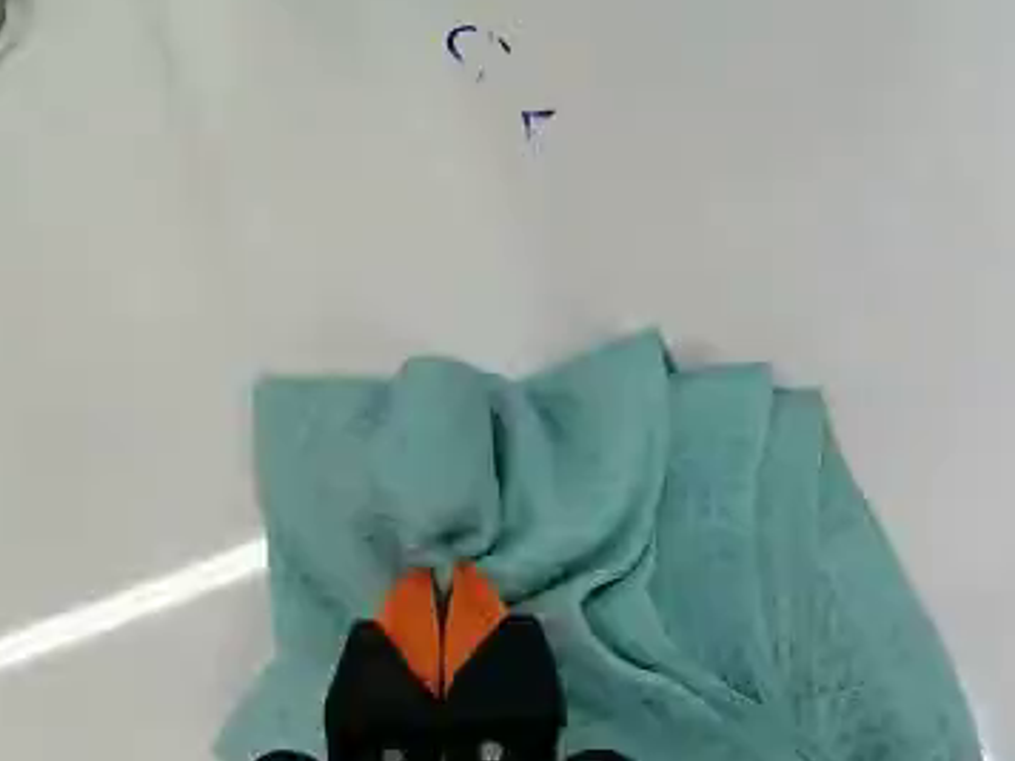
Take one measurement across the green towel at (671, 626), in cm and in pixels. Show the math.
True size: about 22.3 cm
Endpoints: (261, 489), (972, 727)
Size in pixels = sqrt((972 - 261)^2 + (727 - 489)^2) = 750 px
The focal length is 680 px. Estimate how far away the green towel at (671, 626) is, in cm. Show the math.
Distance = focal length * true size / size in pixels = 680 * 22.3 / 750 = 20.2 cm
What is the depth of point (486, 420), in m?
0.193
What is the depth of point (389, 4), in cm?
27.4
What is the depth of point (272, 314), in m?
0.257
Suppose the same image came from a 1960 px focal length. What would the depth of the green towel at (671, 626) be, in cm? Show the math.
Distance = focal length * true size / size in pixels = 1960 * 22.3 / 750 = 58.3 cm
